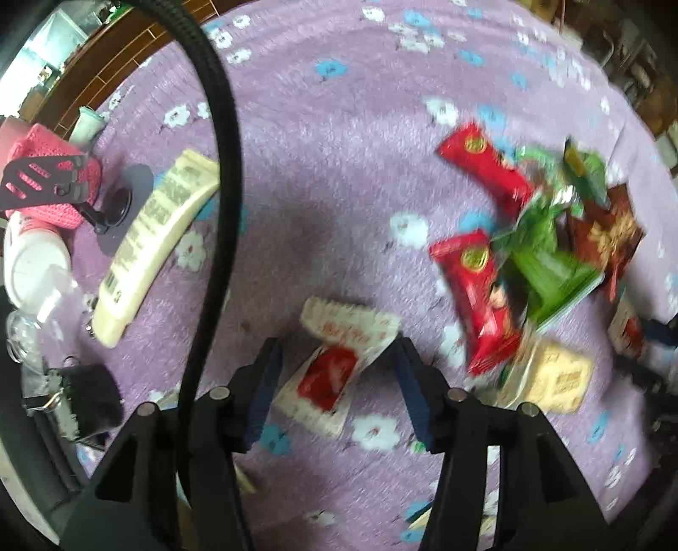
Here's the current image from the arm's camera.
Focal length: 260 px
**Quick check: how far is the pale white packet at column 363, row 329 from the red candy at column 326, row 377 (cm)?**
approx. 3 centimetres

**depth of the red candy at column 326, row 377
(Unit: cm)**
approx. 12 centimetres

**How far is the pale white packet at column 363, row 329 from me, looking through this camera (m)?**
approx. 0.12 metres

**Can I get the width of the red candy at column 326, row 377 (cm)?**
approx. 2 centimetres

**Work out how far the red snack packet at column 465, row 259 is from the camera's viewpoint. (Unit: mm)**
approx. 121 millimetres

